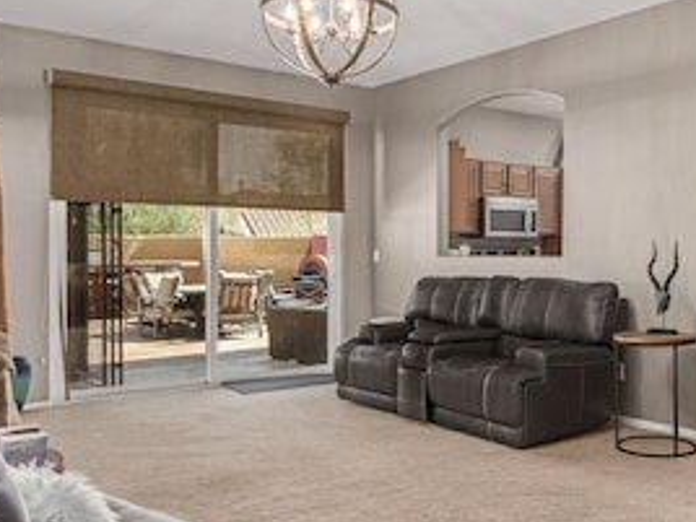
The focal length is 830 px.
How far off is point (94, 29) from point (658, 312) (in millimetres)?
4245

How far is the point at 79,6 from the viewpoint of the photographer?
18.2ft

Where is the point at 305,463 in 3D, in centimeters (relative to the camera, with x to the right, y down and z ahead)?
(-20, 105, 437)

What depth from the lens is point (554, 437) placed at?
15.1 ft

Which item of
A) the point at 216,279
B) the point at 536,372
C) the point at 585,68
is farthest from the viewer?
the point at 216,279

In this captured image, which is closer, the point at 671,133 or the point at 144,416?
the point at 671,133

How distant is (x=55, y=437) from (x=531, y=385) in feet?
9.14

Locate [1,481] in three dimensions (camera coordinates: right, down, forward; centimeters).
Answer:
(-46, 30, 122)

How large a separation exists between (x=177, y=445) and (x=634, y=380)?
9.08 ft

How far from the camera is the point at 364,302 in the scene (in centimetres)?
769

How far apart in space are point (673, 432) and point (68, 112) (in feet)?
15.2

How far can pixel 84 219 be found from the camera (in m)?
6.50

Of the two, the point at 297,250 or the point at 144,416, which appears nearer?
the point at 144,416

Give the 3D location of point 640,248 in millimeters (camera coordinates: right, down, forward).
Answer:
(1870, -84, 5045)

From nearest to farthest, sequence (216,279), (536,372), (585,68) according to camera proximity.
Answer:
(536,372), (585,68), (216,279)

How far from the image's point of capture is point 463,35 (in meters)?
5.81

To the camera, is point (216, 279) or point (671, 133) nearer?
point (671, 133)

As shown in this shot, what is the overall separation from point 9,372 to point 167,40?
3298 mm

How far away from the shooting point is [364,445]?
15.4ft

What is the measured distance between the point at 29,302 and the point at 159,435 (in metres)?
1.62

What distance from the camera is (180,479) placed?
13.7ft

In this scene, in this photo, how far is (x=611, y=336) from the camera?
4.89m

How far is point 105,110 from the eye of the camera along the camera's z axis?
20.9ft
